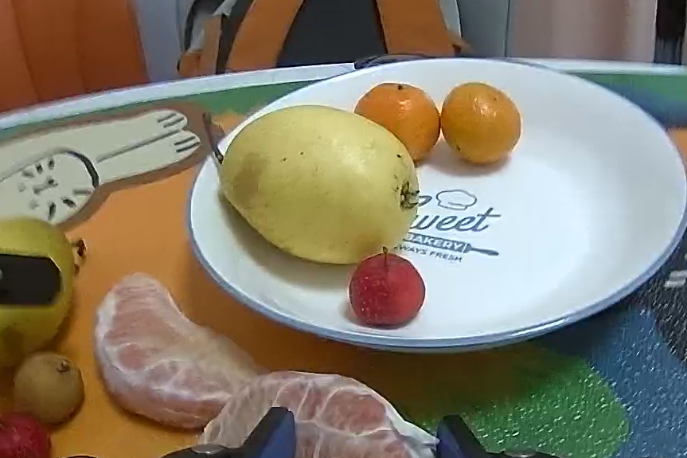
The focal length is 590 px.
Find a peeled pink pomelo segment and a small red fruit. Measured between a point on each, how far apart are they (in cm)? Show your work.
Peeled pink pomelo segment: pixel (167, 369), depth ≈ 19.4 cm
Small red fruit: pixel (388, 290), depth ≈ 20.3 cm
Offset across the image ≈ 8.0 cm
Depth offset = 20.3 − 19.4 = 0.9 cm
Straight-line distance = √(offset across the image² + depth offset²) = √(8.0² + 0.9²) = 8.1 cm
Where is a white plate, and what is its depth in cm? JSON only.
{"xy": [525, 247], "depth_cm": 23.9}
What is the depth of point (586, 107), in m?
0.27
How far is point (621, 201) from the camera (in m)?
0.23
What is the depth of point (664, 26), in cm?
135.9
